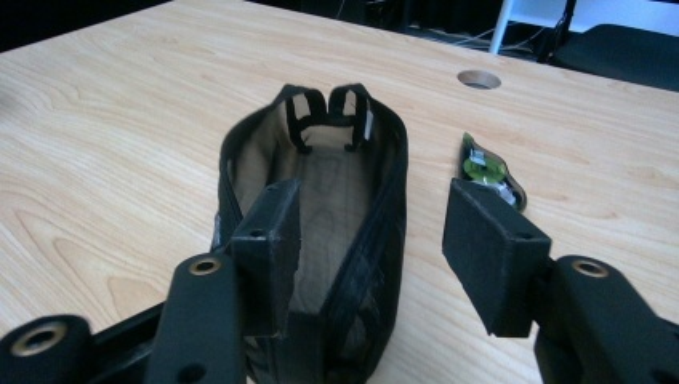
Operator: How far is the spot at pixel (593, 173) from me, looking through this camera?
Robot: About 28.5cm.
Operator: Is the camera closer to the pouch @ (337, 184) than to the spot at pixel (554, 317)? (yes/no)
Robot: no
Operator: Depth estimate for the spot at pixel (465, 152), please.
Robot: Looks like 28.4cm.
Operator: The spot at pixel (87, 148): less than 10cm from camera? (yes/no)
Robot: no
Operator: Depth to the spot at pixel (63, 149), please.
Robot: I'd say 30.4cm.
Operator: What depth does the camera see the spot at pixel (639, 148) at?
Robot: I'd estimate 31.2cm.
Operator: How far into the scene is the spot at pixel (24, 253), counting from the camera?
Robot: Approximately 22.5cm.
